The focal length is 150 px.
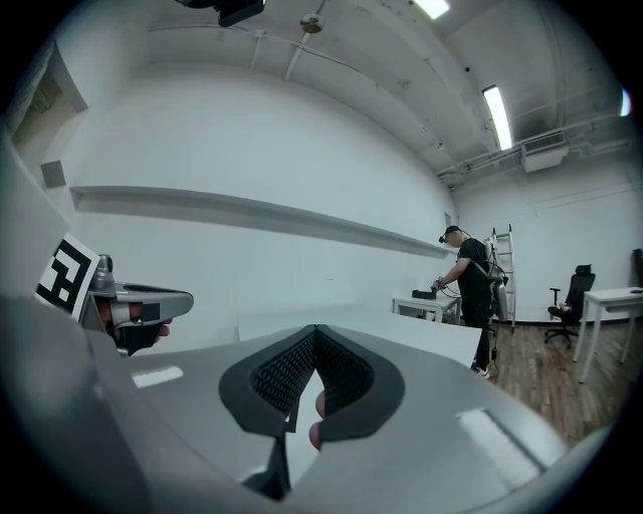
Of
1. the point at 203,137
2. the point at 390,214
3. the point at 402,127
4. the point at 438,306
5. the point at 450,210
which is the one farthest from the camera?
the point at 450,210

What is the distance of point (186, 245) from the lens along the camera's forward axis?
0.774m

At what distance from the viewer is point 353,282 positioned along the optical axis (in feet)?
4.341

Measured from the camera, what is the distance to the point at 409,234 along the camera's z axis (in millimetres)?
1579

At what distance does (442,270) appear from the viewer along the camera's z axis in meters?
2.277

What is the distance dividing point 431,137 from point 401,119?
487 millimetres

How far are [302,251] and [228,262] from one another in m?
0.529

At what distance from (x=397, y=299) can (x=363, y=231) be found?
82.9cm

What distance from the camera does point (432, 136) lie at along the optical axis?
1484 mm

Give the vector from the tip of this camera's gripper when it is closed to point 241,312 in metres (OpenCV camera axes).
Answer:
(-0.519, 0.341, 0.783)

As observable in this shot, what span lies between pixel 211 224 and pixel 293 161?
0.736 meters

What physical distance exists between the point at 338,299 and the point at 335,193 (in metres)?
0.872

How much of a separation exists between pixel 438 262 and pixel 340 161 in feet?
7.526

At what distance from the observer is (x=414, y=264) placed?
1.815 meters

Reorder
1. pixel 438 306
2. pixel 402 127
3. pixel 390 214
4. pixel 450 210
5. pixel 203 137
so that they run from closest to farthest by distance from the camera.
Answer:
pixel 203 137 → pixel 438 306 → pixel 390 214 → pixel 402 127 → pixel 450 210

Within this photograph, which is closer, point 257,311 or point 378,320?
point 378,320

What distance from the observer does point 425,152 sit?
1.906 m

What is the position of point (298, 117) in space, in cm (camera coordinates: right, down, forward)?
(-20.4, -120.1, 107.7)

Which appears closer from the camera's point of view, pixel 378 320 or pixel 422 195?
pixel 378 320

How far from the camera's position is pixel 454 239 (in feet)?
4.328

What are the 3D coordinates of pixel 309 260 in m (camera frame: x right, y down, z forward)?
(-0.091, 0.059, 1.159)

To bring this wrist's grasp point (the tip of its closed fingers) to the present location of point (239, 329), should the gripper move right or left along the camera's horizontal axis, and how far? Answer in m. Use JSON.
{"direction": "left", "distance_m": 0.376}

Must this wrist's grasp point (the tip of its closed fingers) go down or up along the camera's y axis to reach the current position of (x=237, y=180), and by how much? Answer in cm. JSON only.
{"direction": "up", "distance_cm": 51.0}

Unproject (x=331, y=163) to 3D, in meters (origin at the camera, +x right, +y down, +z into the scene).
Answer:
(0.078, -0.762, 1.175)

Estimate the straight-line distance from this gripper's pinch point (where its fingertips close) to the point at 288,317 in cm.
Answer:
86.6

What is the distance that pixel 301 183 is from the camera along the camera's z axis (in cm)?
103.2

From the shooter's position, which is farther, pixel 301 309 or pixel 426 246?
pixel 426 246
